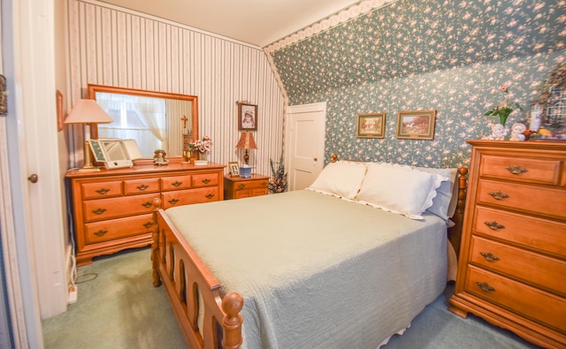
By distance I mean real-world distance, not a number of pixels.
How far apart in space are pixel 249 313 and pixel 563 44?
2681 mm

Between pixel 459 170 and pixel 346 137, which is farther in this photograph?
pixel 346 137

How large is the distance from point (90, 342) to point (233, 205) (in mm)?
1248

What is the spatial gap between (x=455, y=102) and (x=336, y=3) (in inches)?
60.7

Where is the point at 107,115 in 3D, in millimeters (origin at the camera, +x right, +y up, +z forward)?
(-1770, 597, 2611)

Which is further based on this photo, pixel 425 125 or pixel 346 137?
pixel 346 137

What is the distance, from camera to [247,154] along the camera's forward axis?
4.02 meters

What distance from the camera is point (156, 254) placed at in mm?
2100

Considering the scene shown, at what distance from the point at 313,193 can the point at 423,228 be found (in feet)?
3.83

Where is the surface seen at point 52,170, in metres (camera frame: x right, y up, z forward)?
(-1.52, 0.03, 1.71)

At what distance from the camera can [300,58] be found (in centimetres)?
360

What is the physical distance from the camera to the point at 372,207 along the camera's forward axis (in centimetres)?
229

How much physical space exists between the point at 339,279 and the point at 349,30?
262 cm

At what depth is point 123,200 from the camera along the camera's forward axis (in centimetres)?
265

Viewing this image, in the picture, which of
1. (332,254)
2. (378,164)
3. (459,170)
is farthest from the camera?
(378,164)

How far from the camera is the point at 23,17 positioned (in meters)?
1.46

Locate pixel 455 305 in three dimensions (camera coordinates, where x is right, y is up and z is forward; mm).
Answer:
(1281, -970, 1919)

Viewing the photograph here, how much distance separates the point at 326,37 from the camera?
305cm

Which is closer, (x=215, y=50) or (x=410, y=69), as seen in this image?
(x=410, y=69)

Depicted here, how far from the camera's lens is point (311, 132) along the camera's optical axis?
4.00 m

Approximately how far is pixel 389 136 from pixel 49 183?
3081mm

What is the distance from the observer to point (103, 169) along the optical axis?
8.90 ft

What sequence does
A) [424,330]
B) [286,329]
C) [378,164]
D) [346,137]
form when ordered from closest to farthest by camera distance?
1. [286,329]
2. [424,330]
3. [378,164]
4. [346,137]
